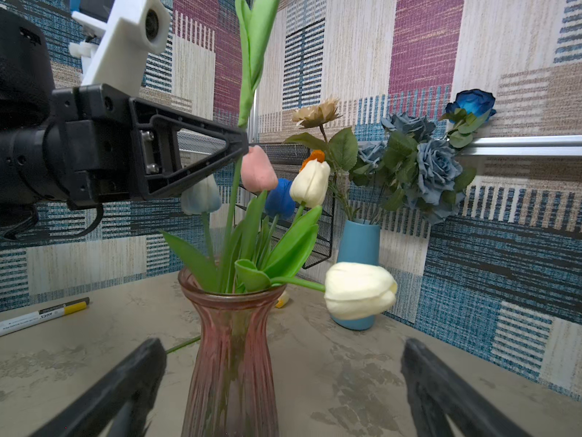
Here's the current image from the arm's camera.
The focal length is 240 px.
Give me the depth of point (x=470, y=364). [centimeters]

47.3

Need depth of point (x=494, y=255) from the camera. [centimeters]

50.6

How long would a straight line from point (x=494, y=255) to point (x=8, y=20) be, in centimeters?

72.4

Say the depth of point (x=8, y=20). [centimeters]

16.4

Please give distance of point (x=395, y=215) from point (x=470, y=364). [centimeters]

31.3

